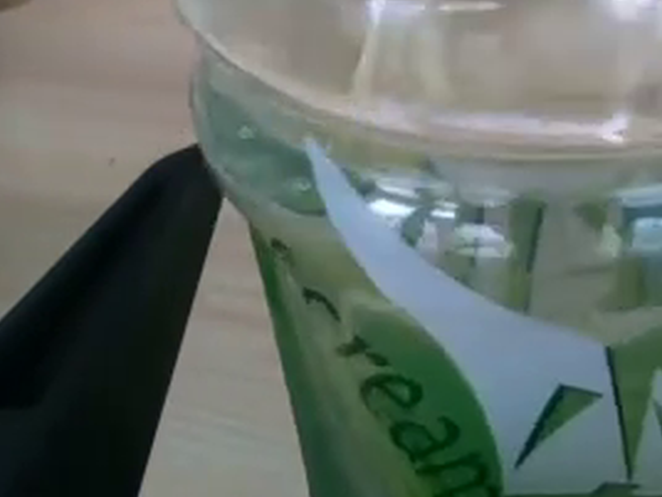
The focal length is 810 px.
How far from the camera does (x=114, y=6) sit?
0.508 m

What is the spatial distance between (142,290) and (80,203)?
0.838 ft

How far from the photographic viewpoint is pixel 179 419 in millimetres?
246

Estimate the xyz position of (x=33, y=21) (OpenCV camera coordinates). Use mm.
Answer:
(-168, -132, 501)

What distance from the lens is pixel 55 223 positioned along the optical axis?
33.3 centimetres

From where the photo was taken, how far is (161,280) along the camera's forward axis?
0.103 m

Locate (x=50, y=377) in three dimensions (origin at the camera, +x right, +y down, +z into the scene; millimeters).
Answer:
(-27, 13, 88)

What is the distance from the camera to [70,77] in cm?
43.4

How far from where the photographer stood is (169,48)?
45.0cm

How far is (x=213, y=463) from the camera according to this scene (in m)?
0.232

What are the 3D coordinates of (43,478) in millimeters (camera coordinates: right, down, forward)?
(-25, 20, 79)

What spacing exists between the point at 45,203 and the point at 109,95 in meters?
0.090

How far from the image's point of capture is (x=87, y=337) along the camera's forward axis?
0.301ft

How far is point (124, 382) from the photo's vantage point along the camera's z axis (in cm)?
9.4
